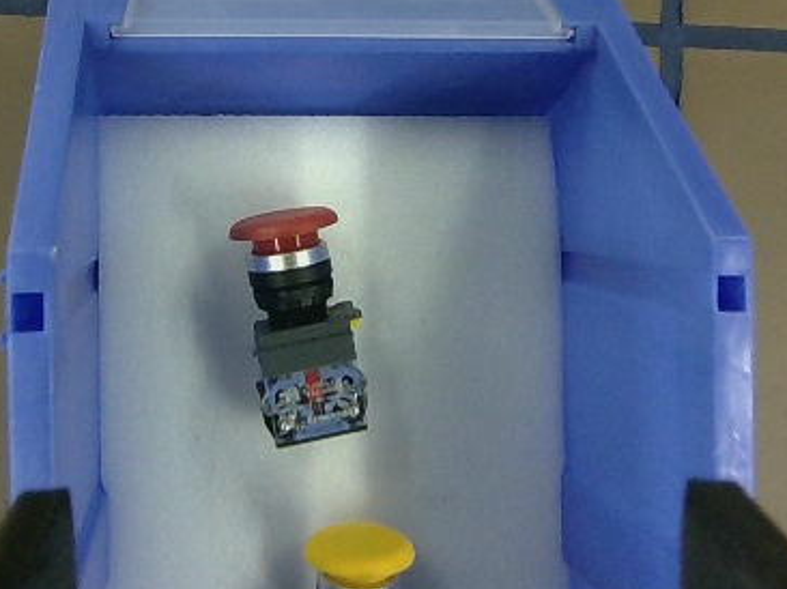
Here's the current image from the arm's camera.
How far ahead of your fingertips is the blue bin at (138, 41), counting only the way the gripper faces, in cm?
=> 20.4cm in the pointing direction.
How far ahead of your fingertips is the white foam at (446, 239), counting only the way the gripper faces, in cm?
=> 25.3cm in the pointing direction.
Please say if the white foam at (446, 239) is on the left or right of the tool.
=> Going by the photo, right.
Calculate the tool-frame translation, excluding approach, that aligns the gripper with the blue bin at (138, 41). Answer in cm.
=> Go 6.9cm left and 7.3cm up.
